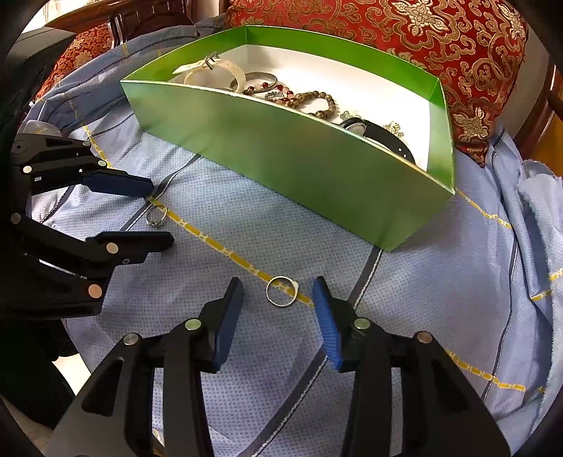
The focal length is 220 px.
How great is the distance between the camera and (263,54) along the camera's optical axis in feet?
0.777

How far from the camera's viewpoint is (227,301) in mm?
93

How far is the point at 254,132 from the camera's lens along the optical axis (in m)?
0.110

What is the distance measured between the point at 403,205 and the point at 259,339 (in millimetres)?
103

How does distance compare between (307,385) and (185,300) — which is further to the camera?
(185,300)

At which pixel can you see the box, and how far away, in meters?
(299, 154), 0.105 meters

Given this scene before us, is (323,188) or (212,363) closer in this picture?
(212,363)

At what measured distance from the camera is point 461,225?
14.2cm

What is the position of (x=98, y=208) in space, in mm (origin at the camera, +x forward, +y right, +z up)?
(141, -159, 18)

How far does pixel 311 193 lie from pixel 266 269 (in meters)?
0.052

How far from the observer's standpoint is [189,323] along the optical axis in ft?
0.243

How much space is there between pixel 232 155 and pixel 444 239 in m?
0.175

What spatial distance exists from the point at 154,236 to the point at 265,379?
10.5 cm

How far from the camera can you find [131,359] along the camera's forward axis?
0.165 feet

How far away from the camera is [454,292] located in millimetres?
115

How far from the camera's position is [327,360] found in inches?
4.05

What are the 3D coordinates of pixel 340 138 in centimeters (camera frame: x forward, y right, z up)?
(8.3, 2.6, 3.8)

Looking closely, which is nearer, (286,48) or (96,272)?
(96,272)
